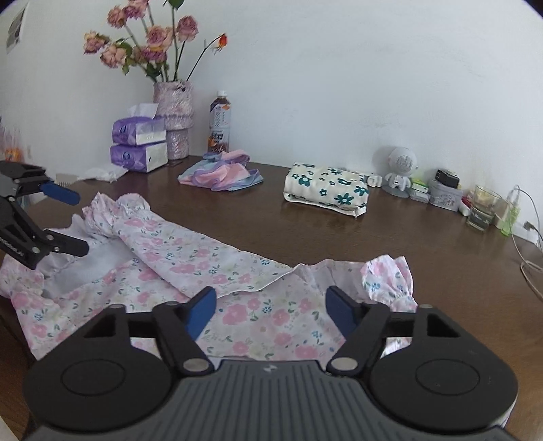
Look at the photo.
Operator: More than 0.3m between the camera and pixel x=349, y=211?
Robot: Yes.
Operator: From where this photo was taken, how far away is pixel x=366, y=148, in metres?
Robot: 0.666m.
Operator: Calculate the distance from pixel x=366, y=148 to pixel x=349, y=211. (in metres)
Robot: 0.303m.
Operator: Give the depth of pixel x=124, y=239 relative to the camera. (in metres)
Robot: 0.297m.
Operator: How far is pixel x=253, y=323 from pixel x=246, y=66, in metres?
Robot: 0.690m.
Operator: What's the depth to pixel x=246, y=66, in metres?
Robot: 0.624m.
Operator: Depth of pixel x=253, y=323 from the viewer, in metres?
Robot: 0.228m.
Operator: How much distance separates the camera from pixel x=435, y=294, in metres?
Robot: 0.283m.
